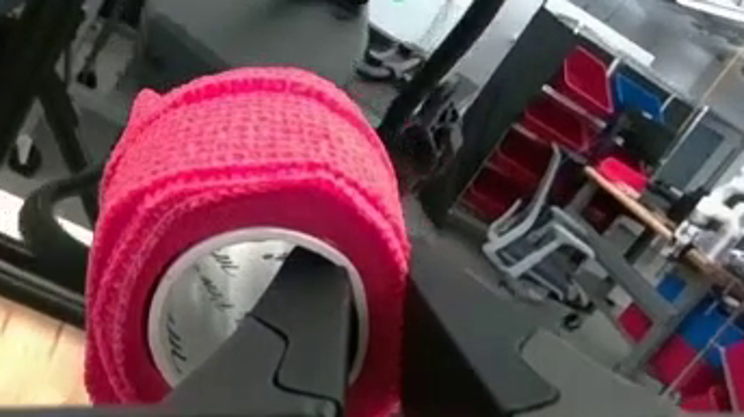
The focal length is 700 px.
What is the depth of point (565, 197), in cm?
431.3
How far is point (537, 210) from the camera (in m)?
3.813
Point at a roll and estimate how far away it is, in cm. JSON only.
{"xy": [249, 176], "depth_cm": 9.1}
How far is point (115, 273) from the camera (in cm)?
9.3
